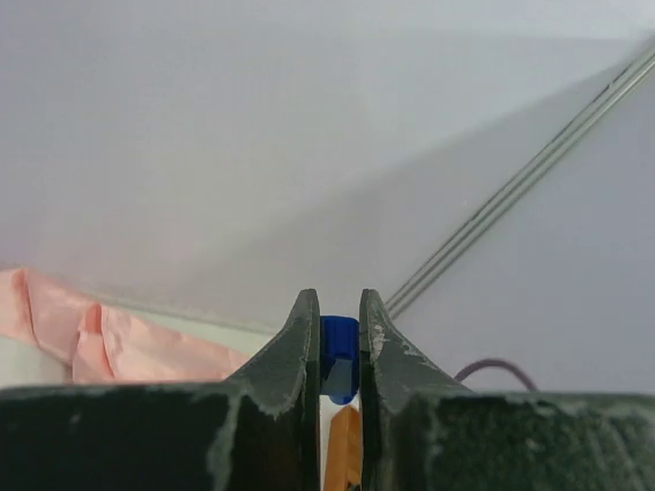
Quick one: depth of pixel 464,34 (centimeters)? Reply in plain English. Around 62.2 cm.
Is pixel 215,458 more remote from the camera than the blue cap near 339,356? No.
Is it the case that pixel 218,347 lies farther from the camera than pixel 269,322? No.
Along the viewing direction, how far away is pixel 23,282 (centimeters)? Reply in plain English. That's 55.6 cm.
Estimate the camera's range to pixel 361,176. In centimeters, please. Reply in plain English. I'd say 72.5 cm.
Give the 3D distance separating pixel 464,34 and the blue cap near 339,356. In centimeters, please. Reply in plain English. Close to 62.9 cm.
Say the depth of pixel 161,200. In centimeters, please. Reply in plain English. 58.7 cm, roughly.
